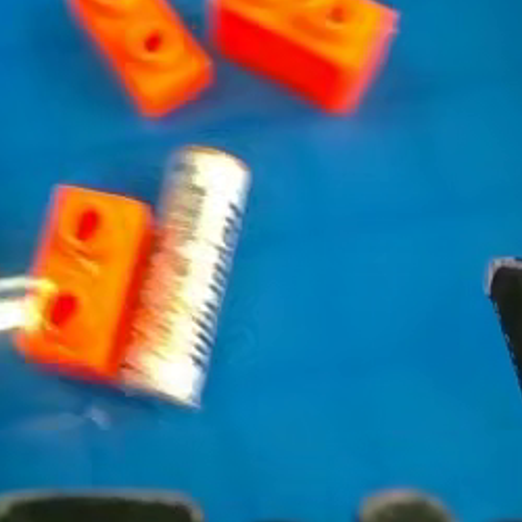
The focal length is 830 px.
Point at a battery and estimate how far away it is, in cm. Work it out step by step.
Location: (203, 199)
Endpoints: (157, 397), (214, 151)
Span in pixels = √((214 - 157)² + (397 - 151)²) = 253 px
True span ≈ 4.7 cm
Distance = focal length · true span / span in pixels = 830 · 4.7 / 253 = 15.4 cm
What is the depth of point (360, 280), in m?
0.151
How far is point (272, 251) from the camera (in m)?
0.154
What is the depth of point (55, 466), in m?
0.142
